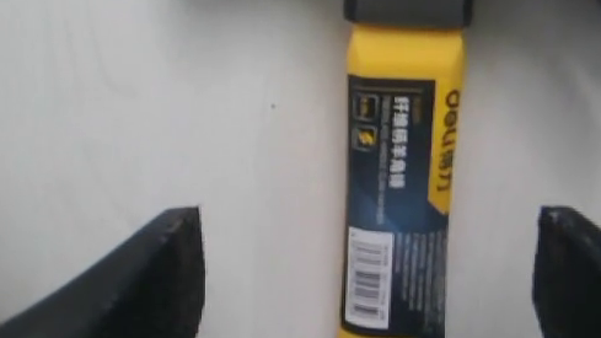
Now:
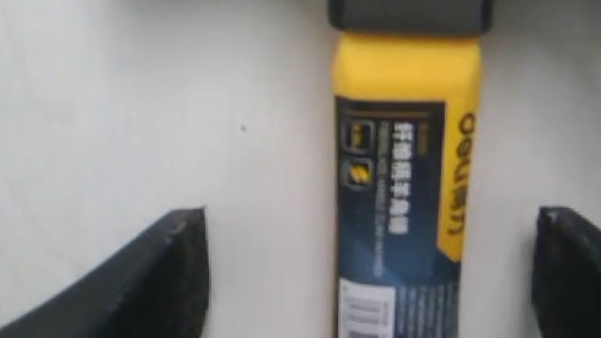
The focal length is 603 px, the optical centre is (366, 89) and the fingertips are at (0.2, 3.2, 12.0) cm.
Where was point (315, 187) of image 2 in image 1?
[331, 158]
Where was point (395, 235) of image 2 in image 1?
[394, 189]
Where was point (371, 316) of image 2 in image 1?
[374, 258]
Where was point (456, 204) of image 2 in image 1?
[444, 165]
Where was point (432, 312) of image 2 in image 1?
[423, 255]
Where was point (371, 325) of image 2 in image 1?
[374, 265]
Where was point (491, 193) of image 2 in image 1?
[477, 168]
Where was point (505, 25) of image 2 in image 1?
[487, 25]
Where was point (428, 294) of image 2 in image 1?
[420, 239]
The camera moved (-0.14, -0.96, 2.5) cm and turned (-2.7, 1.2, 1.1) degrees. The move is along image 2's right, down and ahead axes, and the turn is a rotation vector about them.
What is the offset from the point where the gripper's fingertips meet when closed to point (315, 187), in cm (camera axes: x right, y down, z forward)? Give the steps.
Same point in image 1: (331, 158)
Lens distortion: small
With the camera's turn undone = (331, 158) rotated by (2.7, -1.2, -1.1) degrees = (320, 130)
Disparity in y = 130 - 187 = -57 px
Pixels from centre = 130 - 89 = 41 px
Depth = (focal length * move down - pixels from centre * move ahead) / disparity = (603 * (-0.96) - 41 * 2.5) / (-57) = (-578.88 - 102.5) / (-57) = -681.38 / (-57) = 12.0 cm
Right of the camera = (x - centre x) * depth / focal length = (315 - 366) * 12.0 / 603 = -1.0 cm
Down from the camera = (y - centre y) * depth / focal length = (187 - 89) * 12.0 / 603 = 2.0 cm
Offset = (right, down, depth) - fingertips = (-1.0, 2.0, 12.0) - (0.2, 3.2, 12.0) = (-1.2, -1.2, 0.0) cm
Between the fingers? maybe
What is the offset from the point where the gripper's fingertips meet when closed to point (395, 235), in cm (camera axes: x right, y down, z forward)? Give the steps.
Same point in image 1: (394, 189)
Lens distortion: small
With the camera's turn undone = (394, 189) rotated by (2.7, -1.2, -1.1) degrees = (383, 160)
Disparity in y = 160 - 235 = -75 px
Pixels from centre = 160 - 89 = 71 px
Depth = (focal length * move down - pixels from centre * move ahead) / disparity = (603 * (-0.96) - 71 * 2.5) / (-75) = (-578.88 - 177.5) / (-75) = -756.38 / (-75) = 10.1 cm
Right of the camera = (x - centre x) * depth / focal length = (395 - 366) * 10.1 / 603 = 0.5 cm
Down from the camera = (y - centre y) * depth / focal length = (235 - 89) * 10.1 / 603 = 2.4 cm
Offset = (right, down, depth) - fingertips = (0.5, 2.4, 10.1) - (0.2, 3.2, 12.0) = (0.3, -0.8, -1.9) cm
Between the fingers? maybe
